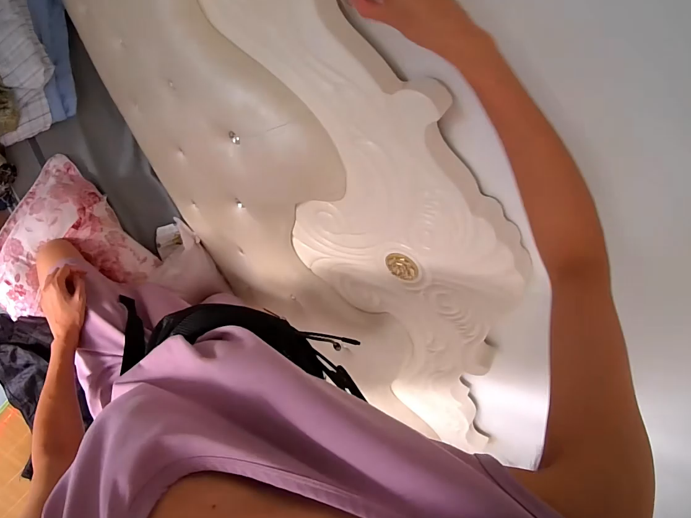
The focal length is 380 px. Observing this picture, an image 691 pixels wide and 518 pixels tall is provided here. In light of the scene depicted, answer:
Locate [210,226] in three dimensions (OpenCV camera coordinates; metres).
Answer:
(-0.281, -0.066, 0.759)

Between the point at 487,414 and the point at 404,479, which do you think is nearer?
the point at 404,479

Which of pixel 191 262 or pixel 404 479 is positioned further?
pixel 191 262

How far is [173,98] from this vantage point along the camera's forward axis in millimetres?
528

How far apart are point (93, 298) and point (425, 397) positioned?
73.6 centimetres

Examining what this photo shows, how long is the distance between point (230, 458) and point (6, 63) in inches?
29.15

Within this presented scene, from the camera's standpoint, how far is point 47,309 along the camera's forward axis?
44.8 centimetres

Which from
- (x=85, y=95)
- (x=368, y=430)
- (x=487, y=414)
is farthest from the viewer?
(x=487, y=414)

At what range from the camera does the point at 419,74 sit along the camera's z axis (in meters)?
0.41

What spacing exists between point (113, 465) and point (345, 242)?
48.6 centimetres

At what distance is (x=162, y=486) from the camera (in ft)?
0.63

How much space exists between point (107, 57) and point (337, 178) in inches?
20.74

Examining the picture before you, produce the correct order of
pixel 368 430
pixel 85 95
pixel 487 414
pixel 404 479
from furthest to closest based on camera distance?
pixel 487 414 > pixel 85 95 > pixel 368 430 > pixel 404 479

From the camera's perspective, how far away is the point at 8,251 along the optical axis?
53.7 centimetres

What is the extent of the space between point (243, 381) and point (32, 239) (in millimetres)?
610

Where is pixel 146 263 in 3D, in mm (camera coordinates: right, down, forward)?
(-429, 16, 747)

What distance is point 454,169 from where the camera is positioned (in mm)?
432

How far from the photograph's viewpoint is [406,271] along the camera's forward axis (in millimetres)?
578

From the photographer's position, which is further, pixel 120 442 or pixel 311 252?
pixel 311 252

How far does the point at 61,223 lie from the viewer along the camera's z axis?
0.59 metres

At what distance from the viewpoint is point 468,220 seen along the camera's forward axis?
0.45 m

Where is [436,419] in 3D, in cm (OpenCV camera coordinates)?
(24.7, 42.5, 92.6)

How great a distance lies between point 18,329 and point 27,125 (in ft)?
1.49
